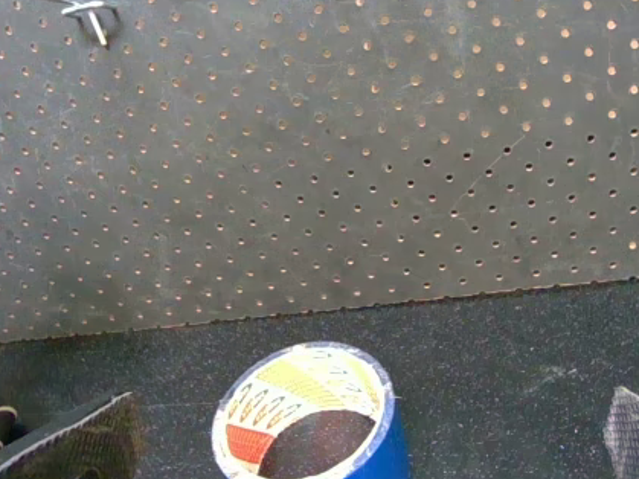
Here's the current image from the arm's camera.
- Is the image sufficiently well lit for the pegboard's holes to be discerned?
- Yes, the lighting is sufficient for the holes to be discerned clearly.
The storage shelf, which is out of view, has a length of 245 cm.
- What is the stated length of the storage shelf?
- The stated length of the storage shelf is 245 cm.
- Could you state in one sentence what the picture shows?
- The picture shows a blue roll resembling tape on a dark, speckled surface in front of a grey pegboard.
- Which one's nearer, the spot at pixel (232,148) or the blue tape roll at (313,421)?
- The nearer one is the blue tape roll at (313,421).
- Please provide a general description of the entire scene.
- A blue roll with a printed inner core rests on a dark, speckled surface. Behind it stands a grey pegboard covered in small holes, with a metal hook at the upper left. Parts of what appear to be textured gripper fingers are visible at the lower left and right edges.
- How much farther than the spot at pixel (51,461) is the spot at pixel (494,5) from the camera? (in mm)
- Around 198 mm, I think.
